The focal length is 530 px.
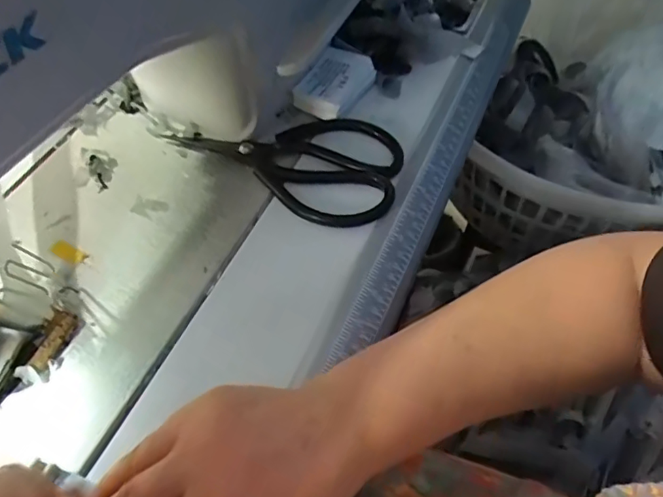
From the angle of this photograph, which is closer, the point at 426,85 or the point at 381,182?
the point at 381,182

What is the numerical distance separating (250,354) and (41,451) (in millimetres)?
199

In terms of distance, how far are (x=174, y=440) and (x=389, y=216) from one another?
0.217 m

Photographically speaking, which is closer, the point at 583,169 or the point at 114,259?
the point at 114,259

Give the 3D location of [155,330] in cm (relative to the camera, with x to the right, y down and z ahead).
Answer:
(-11.1, 5.2, 33.5)

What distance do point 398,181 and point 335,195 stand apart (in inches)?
1.97

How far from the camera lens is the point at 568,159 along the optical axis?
613mm

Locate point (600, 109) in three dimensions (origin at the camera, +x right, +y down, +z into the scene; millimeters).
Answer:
(334, -173, 660)

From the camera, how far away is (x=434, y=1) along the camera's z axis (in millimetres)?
531

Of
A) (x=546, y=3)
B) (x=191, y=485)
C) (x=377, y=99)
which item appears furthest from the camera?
(x=546, y=3)

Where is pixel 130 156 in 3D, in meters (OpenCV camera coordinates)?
(-0.159, -0.073, 0.419)

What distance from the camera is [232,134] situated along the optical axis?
41.5 cm

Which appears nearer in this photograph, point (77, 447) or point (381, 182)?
point (77, 447)

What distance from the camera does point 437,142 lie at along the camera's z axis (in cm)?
44.0

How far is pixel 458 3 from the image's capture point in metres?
0.550

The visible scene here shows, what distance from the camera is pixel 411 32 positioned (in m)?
0.479

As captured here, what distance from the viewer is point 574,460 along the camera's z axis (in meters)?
0.590

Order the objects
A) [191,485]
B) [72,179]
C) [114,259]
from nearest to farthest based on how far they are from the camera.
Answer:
[191,485]
[114,259]
[72,179]

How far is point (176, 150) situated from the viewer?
42.3 cm

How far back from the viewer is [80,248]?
371mm

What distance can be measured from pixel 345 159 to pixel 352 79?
8.4 centimetres

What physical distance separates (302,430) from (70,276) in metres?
0.202

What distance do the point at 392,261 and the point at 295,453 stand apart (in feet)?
0.560
